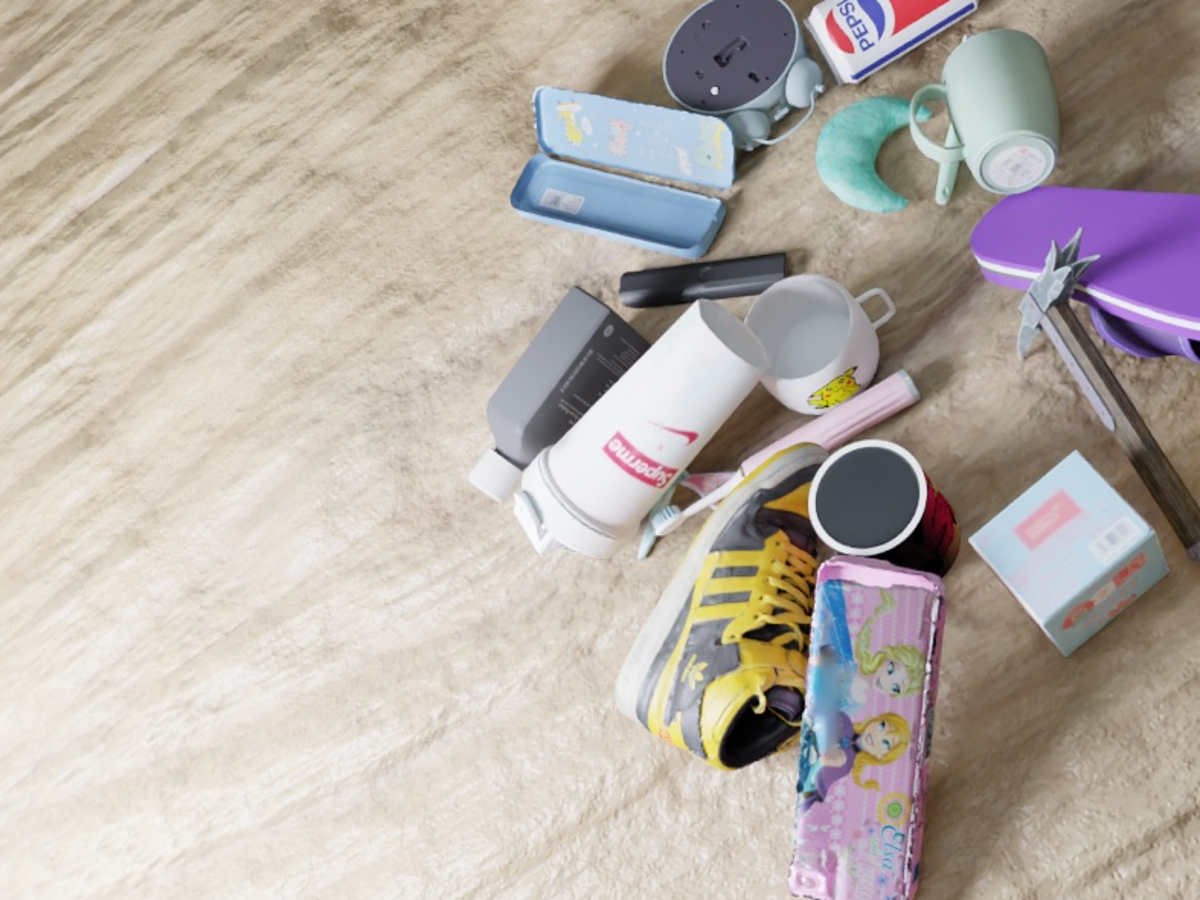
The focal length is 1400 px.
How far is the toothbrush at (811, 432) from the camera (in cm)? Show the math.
Edges: (642, 530), (912, 376)
Actual size parallel to the image plane ≈ 23.1 cm
Size in the image = √((912 − 642)² + (530 − 376)²) = 311 px
Depth = focal length × actual size ÷ size in the image = 1400 × 23.1 ÷ 311 = 104.0 cm
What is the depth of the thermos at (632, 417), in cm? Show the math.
Edges: (533, 546), (749, 331)
Actual size parallel to the image plane ≈ 22.4 cm
Size in the image = √((749 − 533)² + (546 − 331)²) = 305 px
Depth = focal length × actual size ÷ size in the image = 1400 × 22.4 ÷ 305 = 102.8 cm
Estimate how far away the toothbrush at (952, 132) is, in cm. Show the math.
Edges: (971, 33), (941, 205)
Actual size parallel to the image plane ≈ 13.9 cm
Size in the image = √((971 − 941)² + (205 − 33)²) = 175 px
Depth = focal length × actual size ÷ size in the image = 1400 × 13.9 ÷ 175 = 111.2 cm
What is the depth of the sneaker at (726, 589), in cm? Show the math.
Edges: (825, 450), (676, 747)
Actual size parallel to the image plane ≈ 23.3 cm
Size in the image = √((825 − 676)² + (747 − 450)²) = 332 px
Depth = focal length × actual size ÷ size in the image = 1400 × 23.3 ÷ 332 = 98.3 cm
